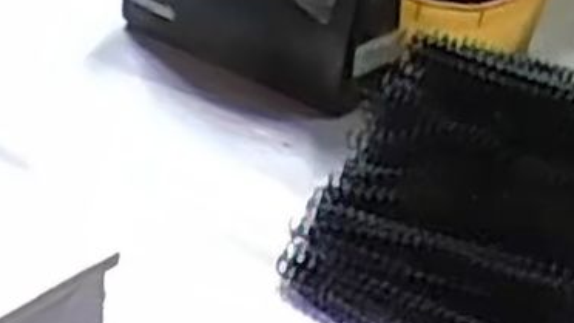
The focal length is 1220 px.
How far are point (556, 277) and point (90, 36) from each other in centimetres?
54.1

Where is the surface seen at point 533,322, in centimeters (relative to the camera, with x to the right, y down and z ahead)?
(12.1, 7.9, 60.5)

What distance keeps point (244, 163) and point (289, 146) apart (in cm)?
3.1

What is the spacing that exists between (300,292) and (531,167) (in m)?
0.142

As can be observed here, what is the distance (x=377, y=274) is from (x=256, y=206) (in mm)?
166

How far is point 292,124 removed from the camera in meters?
0.787

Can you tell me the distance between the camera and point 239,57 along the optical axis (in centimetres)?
85.3

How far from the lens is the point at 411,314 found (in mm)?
615

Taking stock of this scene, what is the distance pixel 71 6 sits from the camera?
103.1 cm

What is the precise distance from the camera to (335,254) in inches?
25.24

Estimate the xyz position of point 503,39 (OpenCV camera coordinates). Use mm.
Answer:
(153, -86, 872)

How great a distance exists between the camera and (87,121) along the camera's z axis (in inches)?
34.17

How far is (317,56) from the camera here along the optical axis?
0.829 metres

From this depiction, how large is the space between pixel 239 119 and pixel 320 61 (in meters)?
0.078

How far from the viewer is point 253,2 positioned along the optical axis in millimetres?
845

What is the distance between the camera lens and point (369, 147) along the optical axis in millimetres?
691

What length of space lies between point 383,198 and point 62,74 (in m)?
0.419

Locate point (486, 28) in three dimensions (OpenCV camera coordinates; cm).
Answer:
(13.9, -9.2, 85.7)
